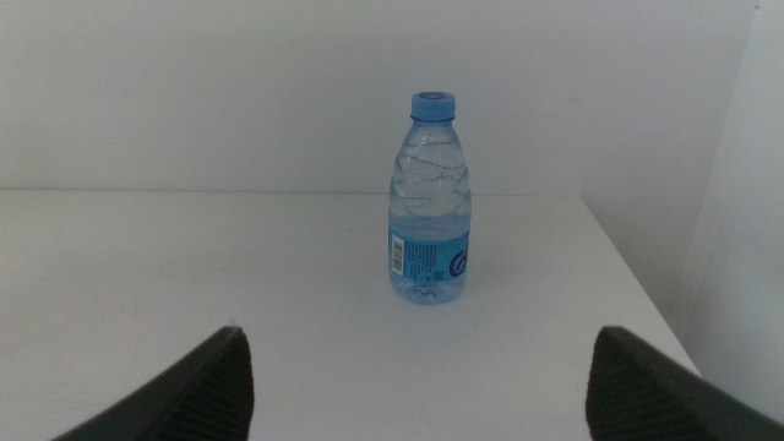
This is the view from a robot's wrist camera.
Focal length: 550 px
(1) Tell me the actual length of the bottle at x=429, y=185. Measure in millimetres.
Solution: 165mm.
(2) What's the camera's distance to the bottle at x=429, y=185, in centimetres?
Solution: 40.6cm.
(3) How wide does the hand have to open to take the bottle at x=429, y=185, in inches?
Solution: 2.4in.
